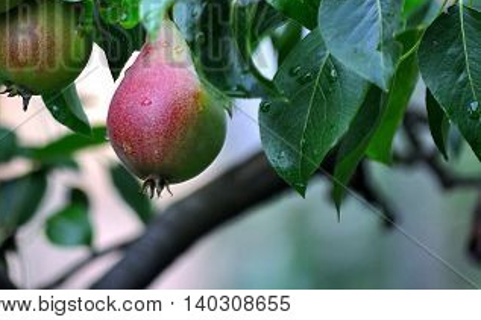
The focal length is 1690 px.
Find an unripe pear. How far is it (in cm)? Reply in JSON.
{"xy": [166, 116], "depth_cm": 77.3}
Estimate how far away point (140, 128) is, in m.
0.775
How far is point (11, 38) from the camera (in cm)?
77.8
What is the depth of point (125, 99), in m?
0.786
